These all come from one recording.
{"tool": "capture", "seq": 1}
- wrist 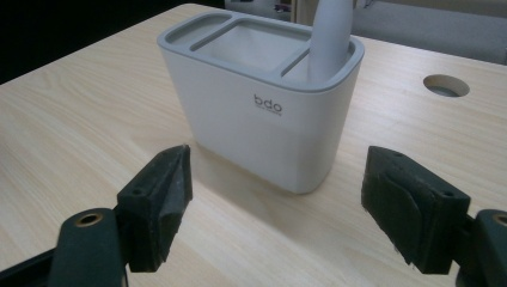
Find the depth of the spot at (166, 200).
Roughly 7.6 centimeters.
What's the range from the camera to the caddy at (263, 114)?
Roughly 17.3 centimeters.
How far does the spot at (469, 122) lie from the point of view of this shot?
Roughly 27.3 centimeters.
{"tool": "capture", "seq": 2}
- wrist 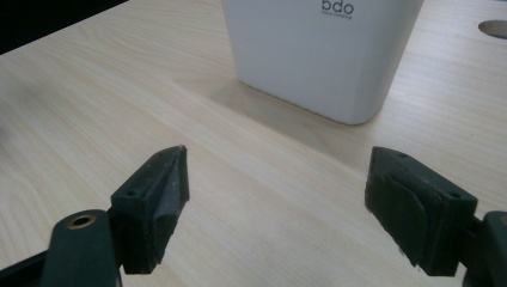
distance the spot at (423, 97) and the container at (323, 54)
Roughly 11.8 centimeters.
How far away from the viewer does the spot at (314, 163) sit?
Roughly 19.8 centimeters.
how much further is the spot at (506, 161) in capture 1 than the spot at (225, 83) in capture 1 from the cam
Roughly 5.9 centimeters.
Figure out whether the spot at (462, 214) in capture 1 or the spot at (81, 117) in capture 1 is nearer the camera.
The spot at (462, 214) in capture 1.
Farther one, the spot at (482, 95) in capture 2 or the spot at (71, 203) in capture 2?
The spot at (482, 95) in capture 2.
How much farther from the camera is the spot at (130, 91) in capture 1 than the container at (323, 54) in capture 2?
17.5 centimeters.
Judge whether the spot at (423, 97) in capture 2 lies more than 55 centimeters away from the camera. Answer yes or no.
No.
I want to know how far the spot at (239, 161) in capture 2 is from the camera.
Roughly 20.5 centimeters.
